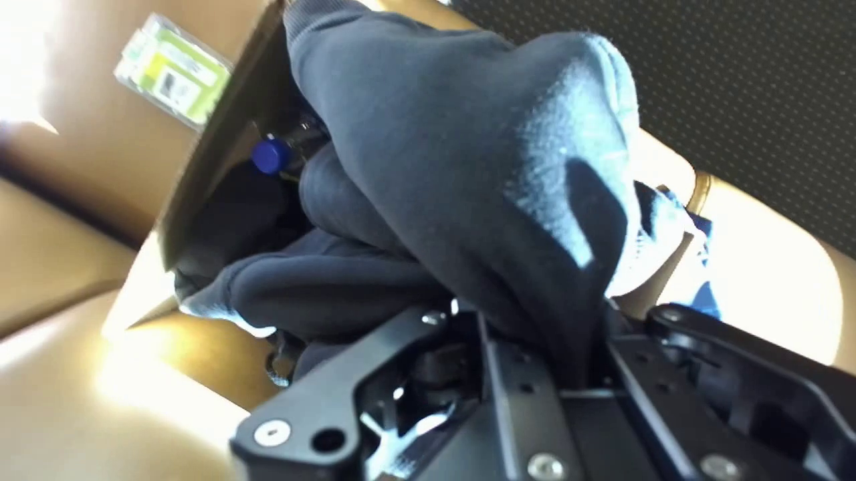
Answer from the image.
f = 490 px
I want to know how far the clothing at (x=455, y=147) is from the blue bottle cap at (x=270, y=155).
Around 37 centimetres

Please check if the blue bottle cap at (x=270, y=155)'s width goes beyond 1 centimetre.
Yes

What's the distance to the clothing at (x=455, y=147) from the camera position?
Around 11 centimetres

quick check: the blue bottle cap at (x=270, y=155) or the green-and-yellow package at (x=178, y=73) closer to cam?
The blue bottle cap

